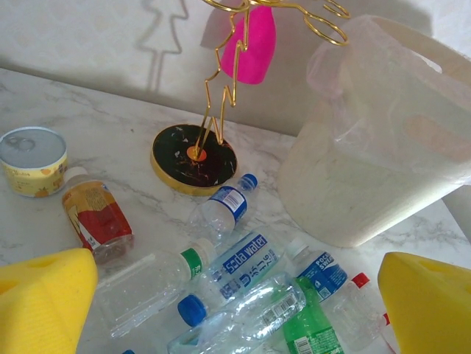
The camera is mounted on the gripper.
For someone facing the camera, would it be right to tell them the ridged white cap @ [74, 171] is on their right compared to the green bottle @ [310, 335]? yes
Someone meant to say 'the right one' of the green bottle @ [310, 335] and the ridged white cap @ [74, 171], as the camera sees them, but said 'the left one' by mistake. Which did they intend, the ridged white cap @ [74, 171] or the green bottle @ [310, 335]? the green bottle
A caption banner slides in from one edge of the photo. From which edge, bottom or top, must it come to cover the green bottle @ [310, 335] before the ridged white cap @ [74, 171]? bottom
